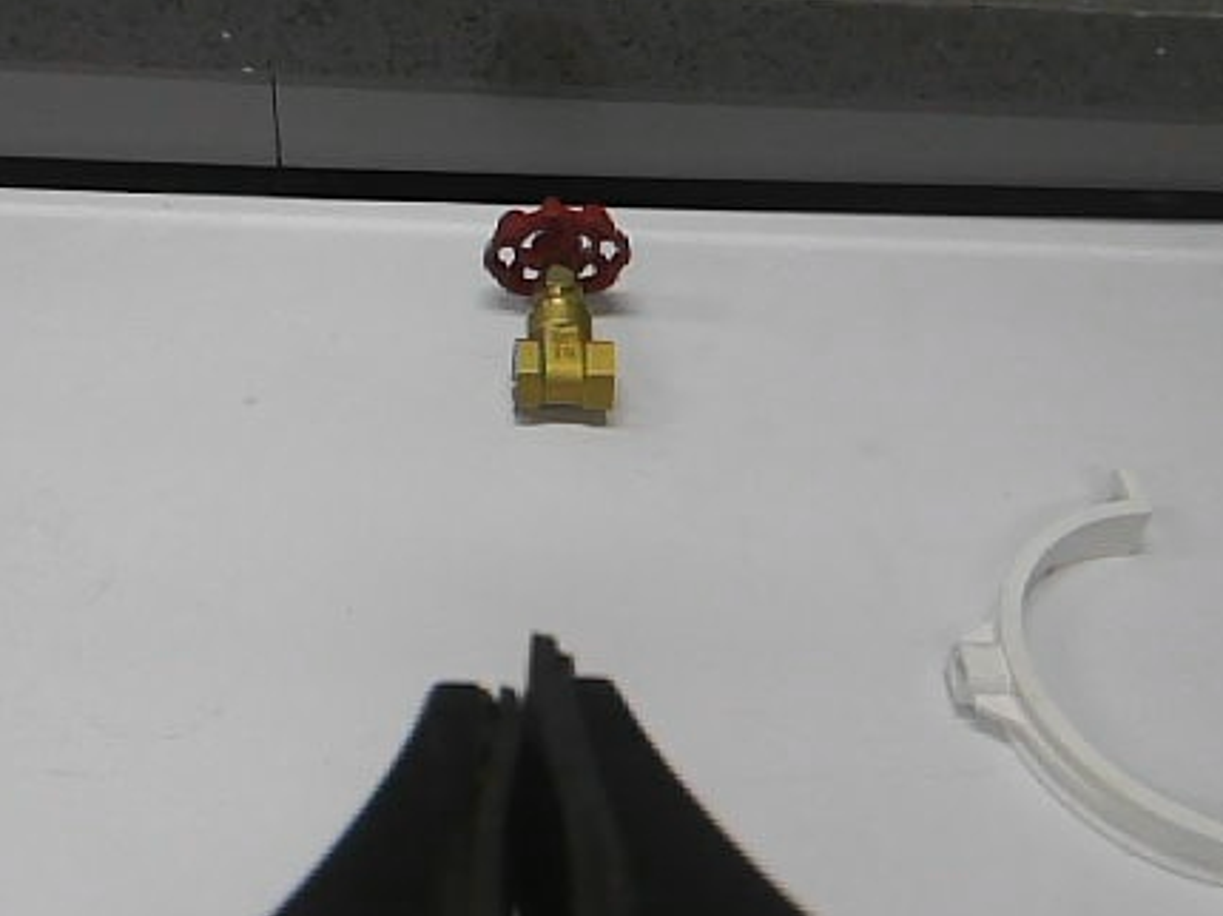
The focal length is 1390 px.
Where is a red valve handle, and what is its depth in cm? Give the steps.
Position in the image: (575, 237)
Edges: (487, 248), (626, 242)
Apparent size = √((626 − 487)² + (248 − 242)²) = 139 px
True size ≈ 5.0 cm
Depth = focal length × true size ÷ apparent size = 1390 × 5.0 ÷ 139 = 50.0 cm
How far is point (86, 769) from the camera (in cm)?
37.7
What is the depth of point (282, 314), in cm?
50.8
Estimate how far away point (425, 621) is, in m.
0.42
